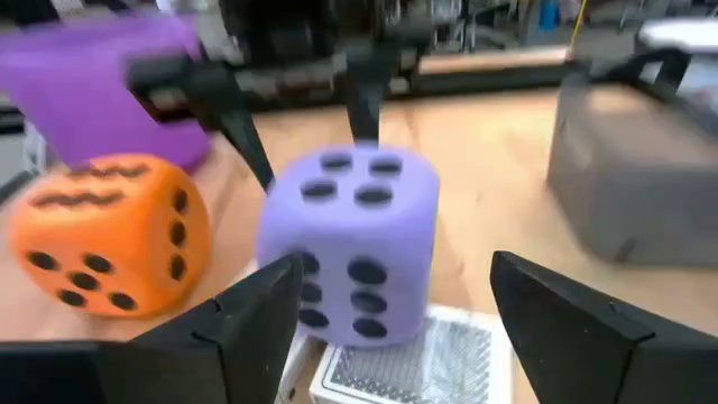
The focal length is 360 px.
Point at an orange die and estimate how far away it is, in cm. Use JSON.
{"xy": [110, 223], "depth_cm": 19.3}
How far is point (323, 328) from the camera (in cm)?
17.9
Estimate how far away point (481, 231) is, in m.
0.284
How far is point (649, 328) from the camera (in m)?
0.060
